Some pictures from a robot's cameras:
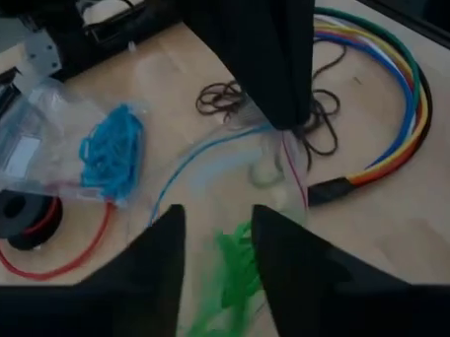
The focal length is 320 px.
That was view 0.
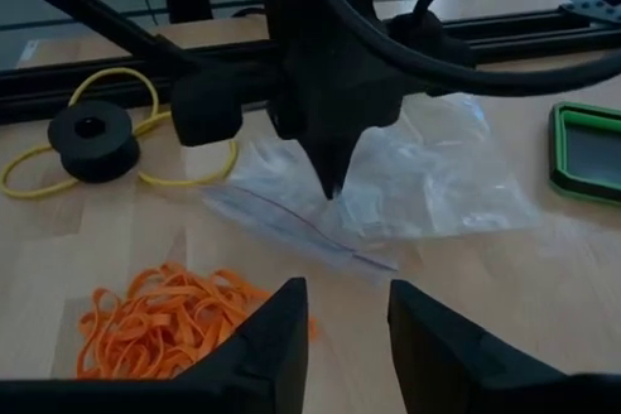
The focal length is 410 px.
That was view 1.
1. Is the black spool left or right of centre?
left
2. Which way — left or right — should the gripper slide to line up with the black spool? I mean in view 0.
left
